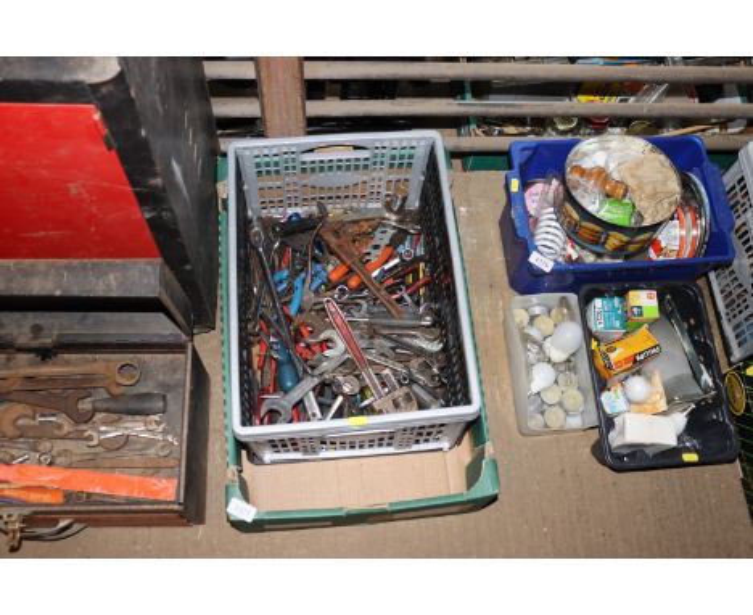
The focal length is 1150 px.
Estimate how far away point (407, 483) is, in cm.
202.5
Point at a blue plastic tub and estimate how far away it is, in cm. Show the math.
Location: (605, 272)
Endpoints: (501, 226), (732, 218)
Apparent size = √((732 − 501)² + (226 − 218)²) = 231 px
Real size ≈ 41.3 cm
Depth = focal length × real size / apparent size = 1150 × 41.3 / 231 = 205.6 cm
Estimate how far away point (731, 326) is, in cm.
210.1
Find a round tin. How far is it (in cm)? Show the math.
Location: (588, 203)
Endpoints: (602, 137), (607, 255)
Apparent size = √((607 − 602)² + (255 − 137)²) = 118 px
Real size ≈ 20.2 cm
Depth = focal length × real size / apparent size = 1150 × 20.2 / 118 = 196.9 cm
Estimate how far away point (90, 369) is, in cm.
189.5
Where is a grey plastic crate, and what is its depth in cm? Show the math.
Location: (348, 192)
Endpoints: (332, 137), (374, 453)
Apparent size = √((374 − 332)² + (453 − 137)²) = 319 px
Real size ≈ 54.5 cm
Depth = focal length × real size / apparent size = 1150 × 54.5 / 319 = 196.5 cm
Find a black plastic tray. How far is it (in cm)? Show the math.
Location: (702, 417)
Endpoints: (654, 284), (691, 464)
Apparent size = √((691 − 654)² + (464 − 284)²) = 184 px
Real size ≈ 31.8 cm
Depth = focal length × real size / apparent size = 1150 × 31.8 / 184 = 198.8 cm
